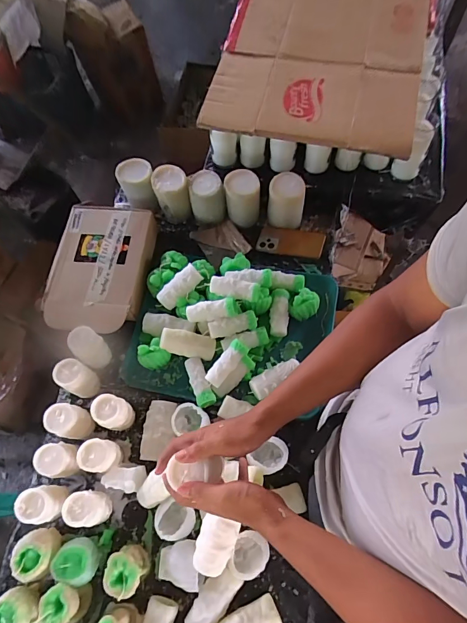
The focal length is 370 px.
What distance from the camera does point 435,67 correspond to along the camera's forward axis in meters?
0.982

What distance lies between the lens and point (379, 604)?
1.113 feet

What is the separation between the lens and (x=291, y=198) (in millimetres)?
880

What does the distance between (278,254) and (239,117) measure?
299mm

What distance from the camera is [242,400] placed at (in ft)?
2.473

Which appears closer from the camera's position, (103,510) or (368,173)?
(103,510)

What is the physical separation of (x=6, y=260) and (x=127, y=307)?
84.5cm

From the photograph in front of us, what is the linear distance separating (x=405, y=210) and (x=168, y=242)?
588mm

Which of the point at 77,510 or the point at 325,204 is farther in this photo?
the point at 325,204

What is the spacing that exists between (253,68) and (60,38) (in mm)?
1319

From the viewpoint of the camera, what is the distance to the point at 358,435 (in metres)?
0.415

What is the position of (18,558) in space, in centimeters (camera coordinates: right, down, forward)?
(-37.0, 42.4, 60.1)

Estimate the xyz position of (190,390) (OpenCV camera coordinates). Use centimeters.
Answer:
(-9.3, 17.1, 78.5)

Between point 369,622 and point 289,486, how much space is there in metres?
0.344

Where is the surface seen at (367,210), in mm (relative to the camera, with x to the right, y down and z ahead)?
(348, -255, 986)

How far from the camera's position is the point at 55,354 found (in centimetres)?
151.4

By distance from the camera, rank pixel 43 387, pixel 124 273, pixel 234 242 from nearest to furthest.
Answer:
pixel 124 273
pixel 234 242
pixel 43 387

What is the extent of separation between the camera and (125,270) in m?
0.842

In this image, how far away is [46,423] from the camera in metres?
0.659

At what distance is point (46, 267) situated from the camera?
1.562m

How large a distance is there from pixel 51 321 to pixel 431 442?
775 millimetres

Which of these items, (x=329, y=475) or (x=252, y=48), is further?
(x=252, y=48)

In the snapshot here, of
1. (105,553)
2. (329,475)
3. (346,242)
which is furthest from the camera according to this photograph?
(346,242)
